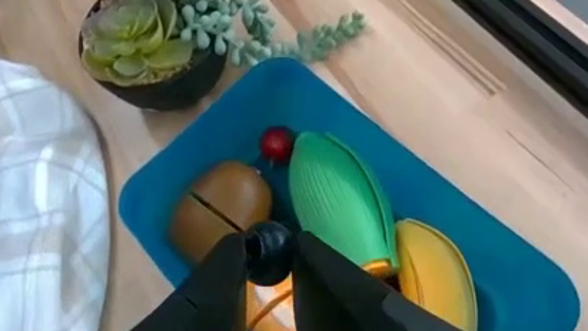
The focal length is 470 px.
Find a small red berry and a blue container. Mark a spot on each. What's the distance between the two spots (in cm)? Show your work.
Small red berry: at (275, 144), depth: about 28.9 cm
Blue container: at (279, 98), depth: about 27.7 cm
Difference across the image: about 2.7 cm
Depth difference = 28.9 - 27.7 = 1.2 cm
Straight-line distance = sqrt(difference across the image^2 + depth difference^2) = sqrt(2.7^2 + 1.2^2) = 3.0 cm
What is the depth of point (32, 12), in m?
0.431
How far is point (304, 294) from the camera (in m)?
0.090
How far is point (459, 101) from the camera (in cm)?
28.8
